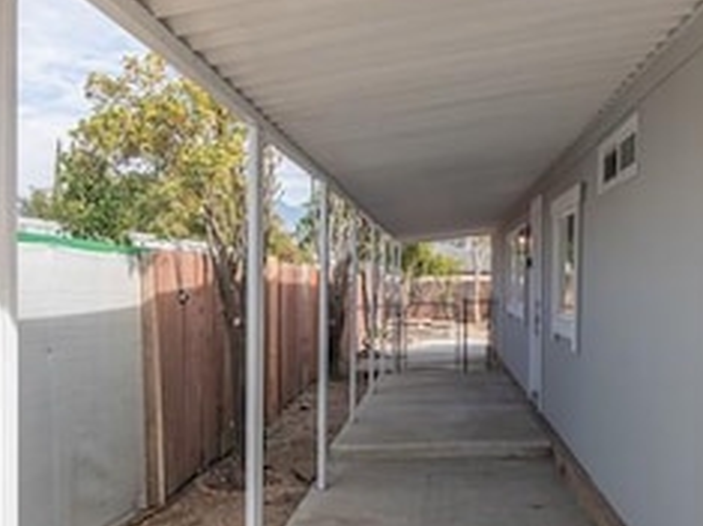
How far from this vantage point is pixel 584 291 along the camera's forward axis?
6.91 meters

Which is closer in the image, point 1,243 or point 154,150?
point 1,243

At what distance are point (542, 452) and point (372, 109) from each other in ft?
13.6

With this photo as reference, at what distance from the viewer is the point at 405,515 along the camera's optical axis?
6.21m

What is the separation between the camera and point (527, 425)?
30.0 feet

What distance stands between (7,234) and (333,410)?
947cm

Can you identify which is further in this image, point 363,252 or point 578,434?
point 363,252

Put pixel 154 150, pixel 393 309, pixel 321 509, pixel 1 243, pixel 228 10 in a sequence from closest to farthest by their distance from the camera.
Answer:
pixel 1 243 < pixel 228 10 < pixel 321 509 < pixel 154 150 < pixel 393 309

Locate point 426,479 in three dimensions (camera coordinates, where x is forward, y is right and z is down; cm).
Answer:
(732, 61, 172)

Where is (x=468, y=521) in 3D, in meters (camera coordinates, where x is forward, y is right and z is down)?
(6.00, 0.77, 1.69)

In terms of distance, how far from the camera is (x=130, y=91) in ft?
46.4

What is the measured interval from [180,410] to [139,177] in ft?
23.8

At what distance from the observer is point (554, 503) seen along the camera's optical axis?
6.43 m

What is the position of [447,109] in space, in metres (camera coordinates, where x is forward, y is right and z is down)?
(5.36, 0.57, -0.89)

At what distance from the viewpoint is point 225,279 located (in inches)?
321

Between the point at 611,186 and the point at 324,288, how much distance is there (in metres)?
2.49

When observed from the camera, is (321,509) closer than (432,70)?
No

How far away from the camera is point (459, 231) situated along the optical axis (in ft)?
55.9

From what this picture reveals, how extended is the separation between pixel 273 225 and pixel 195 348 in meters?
8.21

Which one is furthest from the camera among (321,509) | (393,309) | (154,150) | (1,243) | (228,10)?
(393,309)

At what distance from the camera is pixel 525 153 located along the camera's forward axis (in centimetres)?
785

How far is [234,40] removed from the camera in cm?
358

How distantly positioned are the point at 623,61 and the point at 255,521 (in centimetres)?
290
